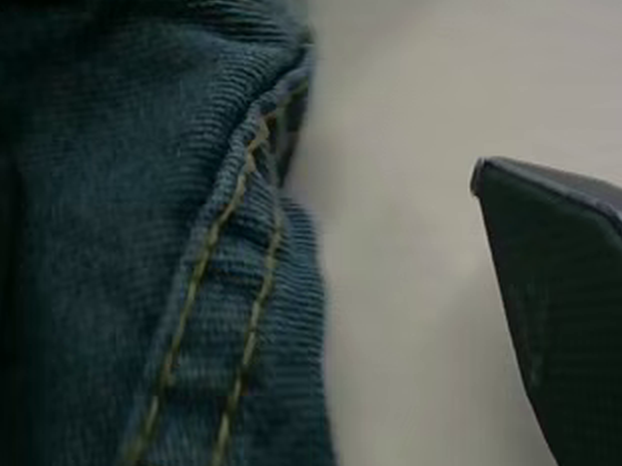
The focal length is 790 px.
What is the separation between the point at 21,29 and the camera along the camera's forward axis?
9.1 cm

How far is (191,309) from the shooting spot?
0.268 feet

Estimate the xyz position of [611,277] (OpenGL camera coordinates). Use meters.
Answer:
(0.025, -0.004, -0.073)

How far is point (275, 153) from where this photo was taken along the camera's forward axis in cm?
10.2

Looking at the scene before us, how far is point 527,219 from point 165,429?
4.3 centimetres

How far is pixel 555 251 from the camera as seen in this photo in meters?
0.082

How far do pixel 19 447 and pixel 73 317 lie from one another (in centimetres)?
1.4

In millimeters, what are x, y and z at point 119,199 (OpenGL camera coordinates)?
(-22, 4, -88)

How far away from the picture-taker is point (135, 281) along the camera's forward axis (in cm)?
8.4

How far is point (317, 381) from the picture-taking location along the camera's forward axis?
8.7 cm

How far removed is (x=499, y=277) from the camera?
3.52 inches

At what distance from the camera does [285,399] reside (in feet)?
0.275

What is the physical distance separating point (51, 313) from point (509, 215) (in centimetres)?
5.1

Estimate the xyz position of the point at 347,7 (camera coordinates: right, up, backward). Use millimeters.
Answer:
(6, 40, -139)

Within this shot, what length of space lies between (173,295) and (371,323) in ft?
0.090

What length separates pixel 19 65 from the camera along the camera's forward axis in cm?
9.1

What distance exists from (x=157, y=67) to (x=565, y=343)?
54 mm
